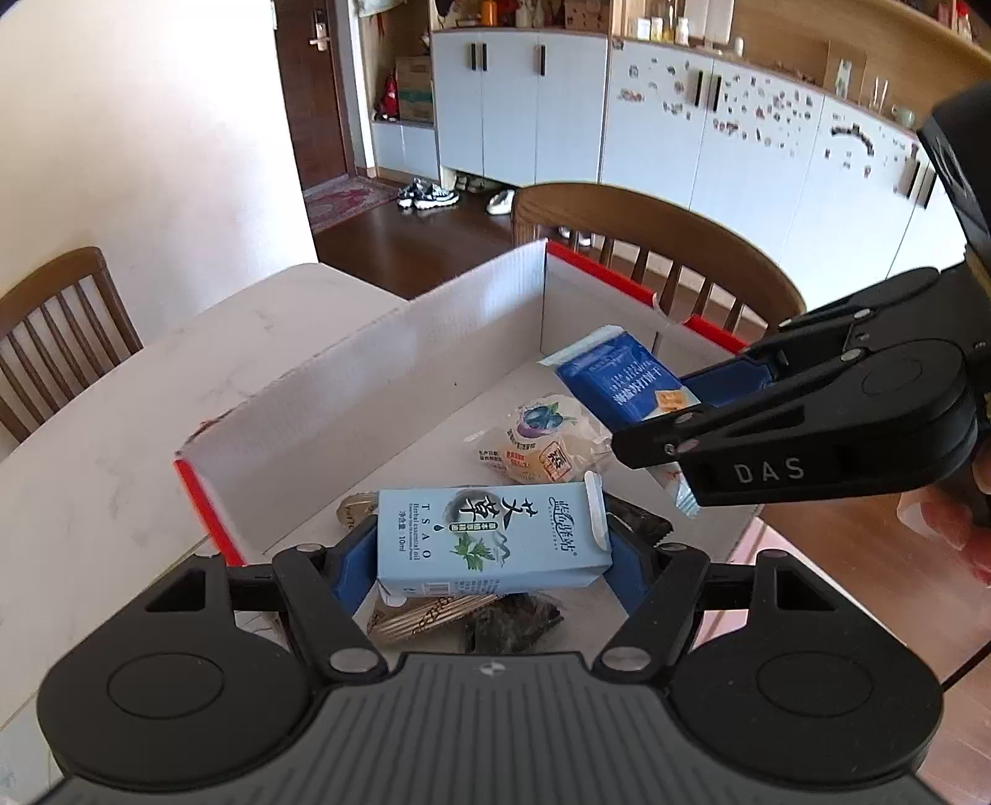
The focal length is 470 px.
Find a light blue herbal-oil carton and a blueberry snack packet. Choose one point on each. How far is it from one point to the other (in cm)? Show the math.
Light blue herbal-oil carton: at (493, 539), depth ~ 12.6 cm
Blueberry snack packet: at (539, 440), depth ~ 28.1 cm
Offset across the image ~ 3.4 cm
Depth offset = 28.1 - 12.6 = 15.5 cm
Total distance = sqrt(offset across the image**2 + depth offset**2) = sqrt(3.4**2 + 15.5**2) = 15.9 cm
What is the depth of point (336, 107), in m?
2.410
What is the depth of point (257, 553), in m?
0.263
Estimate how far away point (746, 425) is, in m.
0.108
